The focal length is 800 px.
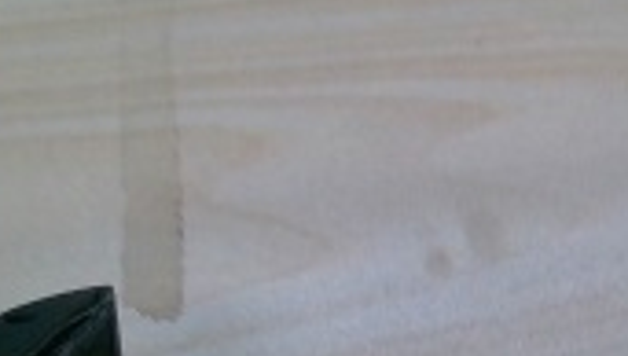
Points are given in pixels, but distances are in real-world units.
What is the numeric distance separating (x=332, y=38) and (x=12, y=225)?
0.207 ft

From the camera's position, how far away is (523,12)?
0.149 m

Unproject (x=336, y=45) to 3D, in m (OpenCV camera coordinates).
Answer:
(0.005, -0.024, 0.150)

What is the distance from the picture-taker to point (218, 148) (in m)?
0.140

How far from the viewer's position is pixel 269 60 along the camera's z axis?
15.0cm

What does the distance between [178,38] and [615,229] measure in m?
0.085

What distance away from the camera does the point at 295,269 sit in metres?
0.126

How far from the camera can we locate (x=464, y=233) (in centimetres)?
12.6

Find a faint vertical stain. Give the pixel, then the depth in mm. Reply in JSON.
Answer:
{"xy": [152, 229], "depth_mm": 133}

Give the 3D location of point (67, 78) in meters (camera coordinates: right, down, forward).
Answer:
(-0.042, -0.017, 0.152)

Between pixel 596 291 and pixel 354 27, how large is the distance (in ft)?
0.218

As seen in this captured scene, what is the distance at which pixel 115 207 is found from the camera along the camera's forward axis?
5.37 inches

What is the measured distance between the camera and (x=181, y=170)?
13.9cm

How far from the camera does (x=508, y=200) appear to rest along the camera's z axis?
12.8 cm

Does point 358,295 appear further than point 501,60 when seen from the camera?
No

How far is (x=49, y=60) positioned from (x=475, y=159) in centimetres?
7.9
